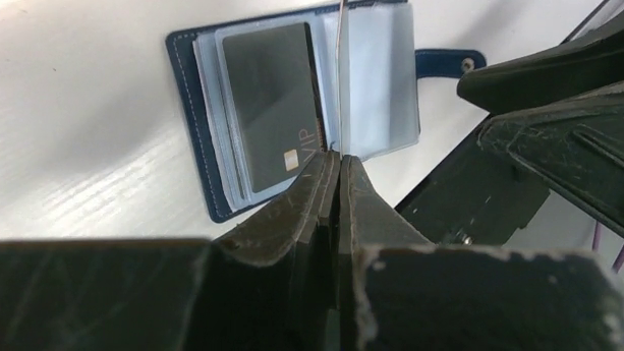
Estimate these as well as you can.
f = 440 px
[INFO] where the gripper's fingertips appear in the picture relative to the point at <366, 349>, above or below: Above.
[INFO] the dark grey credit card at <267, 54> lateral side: Left.
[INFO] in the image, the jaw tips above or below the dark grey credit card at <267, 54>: Below.
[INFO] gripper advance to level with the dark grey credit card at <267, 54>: 0.09 meters.
